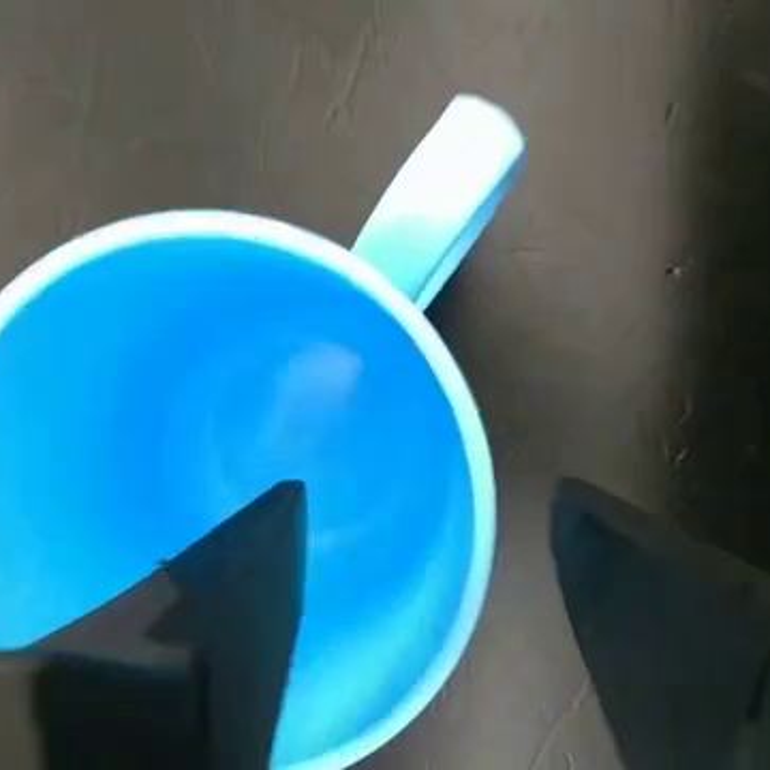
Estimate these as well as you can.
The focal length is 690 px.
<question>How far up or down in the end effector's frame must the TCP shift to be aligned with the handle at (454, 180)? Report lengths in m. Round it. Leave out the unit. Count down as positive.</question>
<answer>-0.05</answer>
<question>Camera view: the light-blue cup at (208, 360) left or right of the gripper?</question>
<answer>left</answer>
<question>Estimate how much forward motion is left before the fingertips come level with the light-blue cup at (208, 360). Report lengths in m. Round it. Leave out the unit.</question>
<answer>0.07</answer>
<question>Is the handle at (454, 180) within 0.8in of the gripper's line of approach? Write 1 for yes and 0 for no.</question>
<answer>0</answer>
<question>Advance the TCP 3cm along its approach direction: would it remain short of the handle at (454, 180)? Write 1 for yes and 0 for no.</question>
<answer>0</answer>
